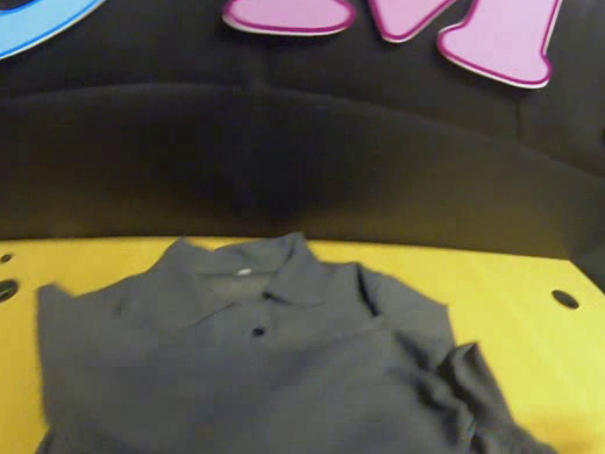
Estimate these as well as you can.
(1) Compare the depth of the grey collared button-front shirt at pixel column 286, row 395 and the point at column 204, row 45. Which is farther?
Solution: the point at column 204, row 45
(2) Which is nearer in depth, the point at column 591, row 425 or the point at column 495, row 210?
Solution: the point at column 591, row 425
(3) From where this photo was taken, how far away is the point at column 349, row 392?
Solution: around 11 in
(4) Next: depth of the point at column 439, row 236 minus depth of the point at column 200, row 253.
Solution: around 3 in
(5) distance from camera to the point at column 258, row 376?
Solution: around 12 in
